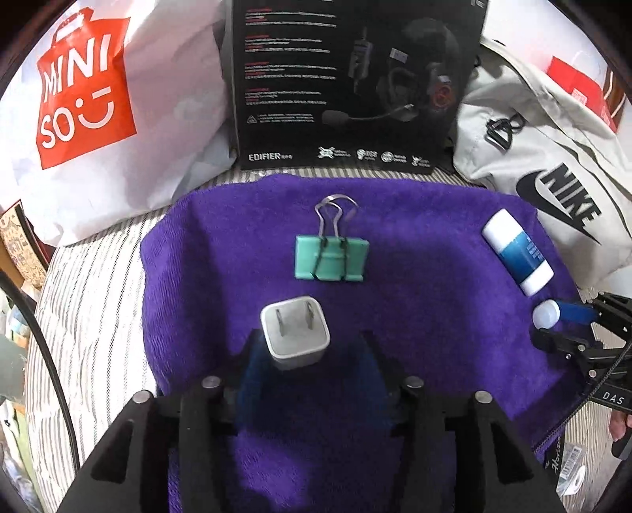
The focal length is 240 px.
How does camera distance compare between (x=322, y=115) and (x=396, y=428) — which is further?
(x=322, y=115)

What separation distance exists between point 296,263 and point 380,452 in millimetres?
117

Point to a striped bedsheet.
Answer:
(94,299)

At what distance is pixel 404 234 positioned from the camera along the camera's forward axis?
17.5 cm

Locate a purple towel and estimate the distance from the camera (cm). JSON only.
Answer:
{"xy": [434, 315], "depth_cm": 14.2}

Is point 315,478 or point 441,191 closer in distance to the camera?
point 315,478

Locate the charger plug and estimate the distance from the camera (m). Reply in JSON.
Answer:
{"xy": [295, 338], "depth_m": 0.104}

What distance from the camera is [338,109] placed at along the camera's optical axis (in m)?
0.169

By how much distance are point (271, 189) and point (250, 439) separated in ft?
0.479

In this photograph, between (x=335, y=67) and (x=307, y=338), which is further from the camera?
(x=335, y=67)

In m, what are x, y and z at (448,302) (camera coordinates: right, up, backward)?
(0.093, -0.020, -0.148)

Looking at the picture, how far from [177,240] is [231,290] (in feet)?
0.144

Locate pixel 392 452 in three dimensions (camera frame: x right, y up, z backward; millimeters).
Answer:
(41, -93, -97)

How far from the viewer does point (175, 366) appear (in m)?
0.086

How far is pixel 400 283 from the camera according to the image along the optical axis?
15.3 cm

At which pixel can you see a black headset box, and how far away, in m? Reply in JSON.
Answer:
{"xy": [348, 82], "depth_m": 0.148}

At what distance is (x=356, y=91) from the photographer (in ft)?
0.509

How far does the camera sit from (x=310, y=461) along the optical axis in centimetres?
9.4

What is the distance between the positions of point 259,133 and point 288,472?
9.44 inches

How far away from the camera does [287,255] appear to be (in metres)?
0.153

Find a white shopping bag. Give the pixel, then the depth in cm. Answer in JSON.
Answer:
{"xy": [166, 130], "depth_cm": 12.0}

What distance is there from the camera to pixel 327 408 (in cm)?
11.0
